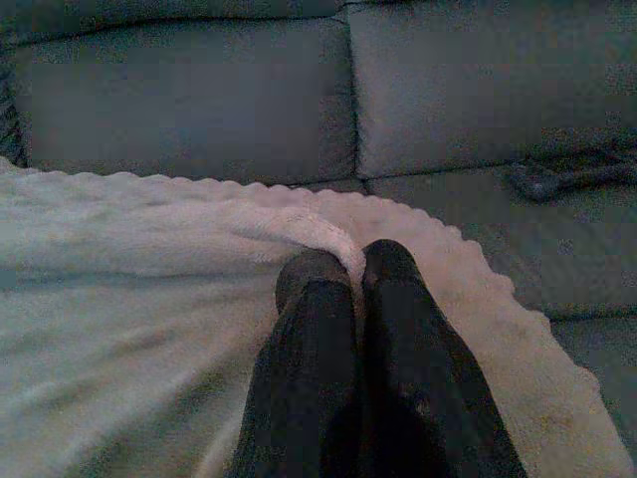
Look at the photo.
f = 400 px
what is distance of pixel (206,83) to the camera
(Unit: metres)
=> I'd say 0.60 metres.
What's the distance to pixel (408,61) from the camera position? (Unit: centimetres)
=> Around 62 centimetres.
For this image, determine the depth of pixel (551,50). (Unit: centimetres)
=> 62 centimetres, roughly.
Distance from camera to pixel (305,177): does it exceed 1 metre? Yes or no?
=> no
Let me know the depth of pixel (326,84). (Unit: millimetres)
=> Depth: 633 millimetres.
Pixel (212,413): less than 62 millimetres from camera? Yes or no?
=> no
